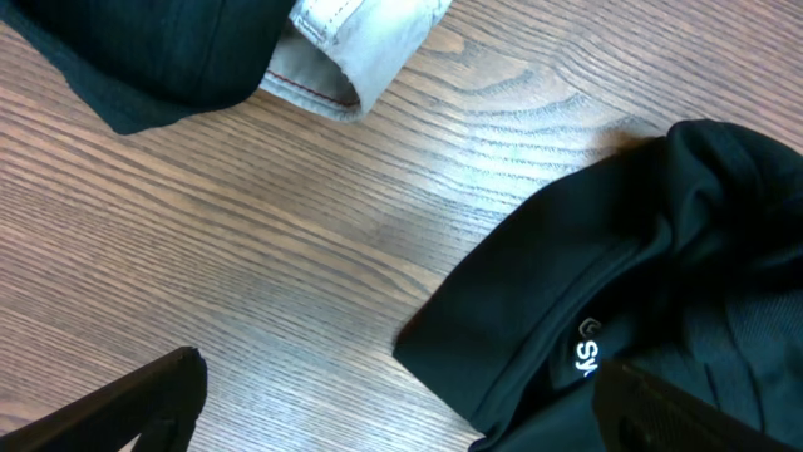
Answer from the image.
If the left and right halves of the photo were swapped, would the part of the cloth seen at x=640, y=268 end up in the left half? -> Yes.
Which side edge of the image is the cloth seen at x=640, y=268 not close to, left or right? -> Left.
